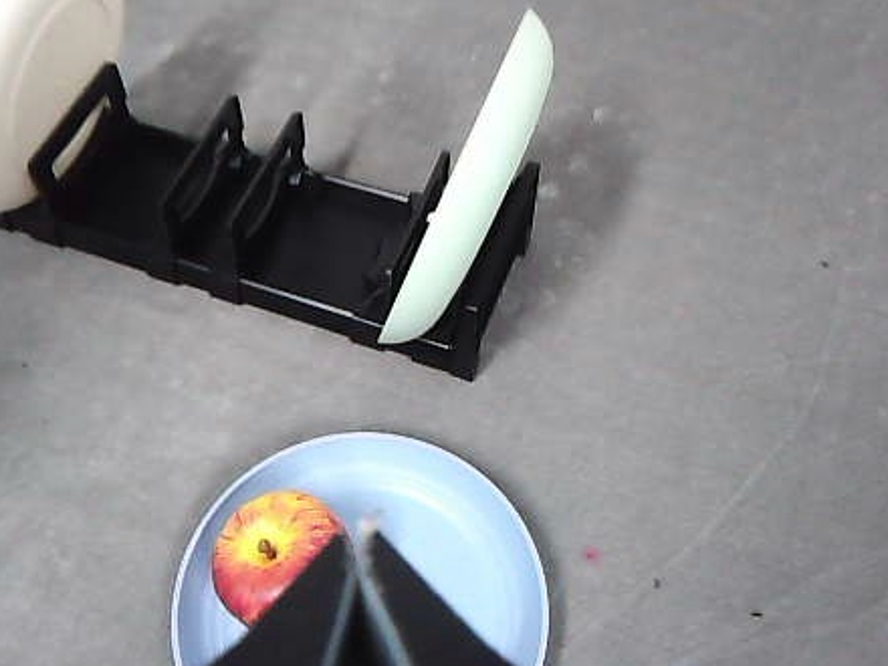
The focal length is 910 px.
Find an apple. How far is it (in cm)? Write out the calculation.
Pixel: (271, 539)
Endpoints: (218, 595), (314, 496)
Size in pixels = √((314 - 218)² + (595 - 496)²) = 138 px
Physical size ≈ 6.9 cm
Distance from the camera = focal length · physical size / size in pixels = 910 · 6.9 / 138 = 45.5 cm
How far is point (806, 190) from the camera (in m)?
0.626
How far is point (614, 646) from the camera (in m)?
0.488
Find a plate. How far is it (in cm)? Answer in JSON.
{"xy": [33, 25], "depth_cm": 51.6}
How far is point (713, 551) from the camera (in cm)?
50.9
